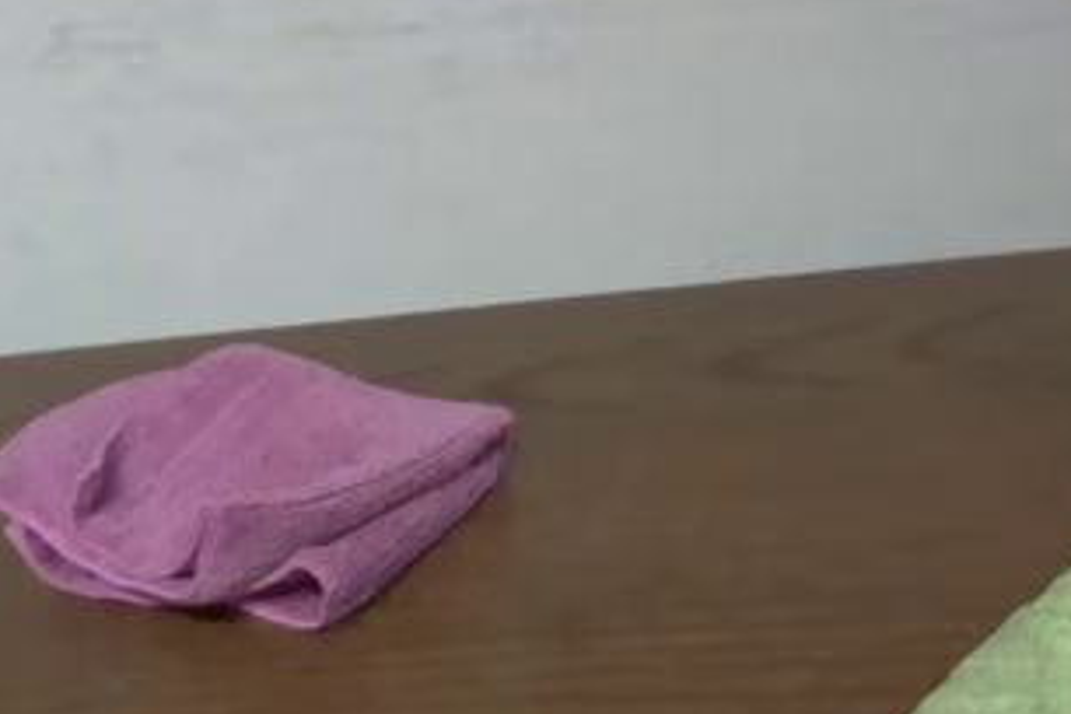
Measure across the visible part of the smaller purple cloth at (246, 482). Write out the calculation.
Actual span ≈ 18.0 cm
Opposite edges: (4, 446), (461, 515)
Span in the image = √((461 − 4)² + (515 − 446)²) = 462 px
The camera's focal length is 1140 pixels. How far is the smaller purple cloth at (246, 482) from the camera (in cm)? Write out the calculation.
Depth = focal length × actual span / span in the image = 1140 × 18.0 / 462 = 44.4 cm
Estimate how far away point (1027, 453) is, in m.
0.468
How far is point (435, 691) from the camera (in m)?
0.367
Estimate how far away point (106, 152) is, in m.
0.600
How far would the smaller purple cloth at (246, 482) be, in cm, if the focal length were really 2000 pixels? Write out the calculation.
Depth = focal length × actual span / span in the image = 2000 × 18.0 / 462 = 77.9 cm
